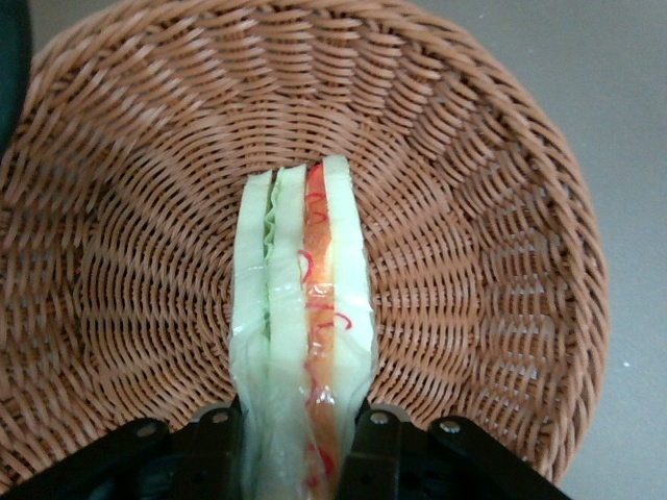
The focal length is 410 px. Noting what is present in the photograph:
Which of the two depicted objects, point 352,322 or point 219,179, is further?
point 219,179

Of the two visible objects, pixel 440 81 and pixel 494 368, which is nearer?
pixel 440 81

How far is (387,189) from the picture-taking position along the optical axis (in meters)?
0.207

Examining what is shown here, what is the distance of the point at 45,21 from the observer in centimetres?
21.7

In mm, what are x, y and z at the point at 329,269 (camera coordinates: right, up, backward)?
(-2, -5, -145)

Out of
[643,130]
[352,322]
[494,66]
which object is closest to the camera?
[352,322]

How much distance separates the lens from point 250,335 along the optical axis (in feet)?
0.449

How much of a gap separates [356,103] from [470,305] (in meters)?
0.120

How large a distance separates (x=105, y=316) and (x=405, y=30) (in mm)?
200

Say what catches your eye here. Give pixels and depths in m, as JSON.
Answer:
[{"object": "reddish-brown wicker basket", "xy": [469, 208], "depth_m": 0.207}, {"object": "wrapped sandwich", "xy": [302, 314], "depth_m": 0.136}]

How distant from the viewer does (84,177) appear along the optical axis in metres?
0.200

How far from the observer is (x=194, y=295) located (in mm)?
211

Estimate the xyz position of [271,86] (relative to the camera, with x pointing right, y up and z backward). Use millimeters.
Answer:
(-33, 85, -202)

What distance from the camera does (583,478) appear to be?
0.778ft

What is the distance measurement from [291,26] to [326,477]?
174 millimetres

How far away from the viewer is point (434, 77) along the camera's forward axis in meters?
0.174

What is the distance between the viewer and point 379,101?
0.653 feet

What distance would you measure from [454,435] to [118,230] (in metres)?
0.188
